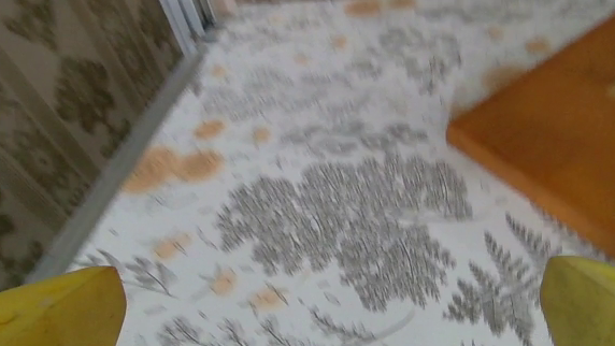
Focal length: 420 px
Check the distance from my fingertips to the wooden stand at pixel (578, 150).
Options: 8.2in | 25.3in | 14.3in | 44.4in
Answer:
8.2in
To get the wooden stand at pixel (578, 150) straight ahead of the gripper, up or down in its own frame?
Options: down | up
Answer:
down
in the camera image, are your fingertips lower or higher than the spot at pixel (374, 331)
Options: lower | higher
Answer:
higher
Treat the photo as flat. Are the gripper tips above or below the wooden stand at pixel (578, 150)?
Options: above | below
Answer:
below
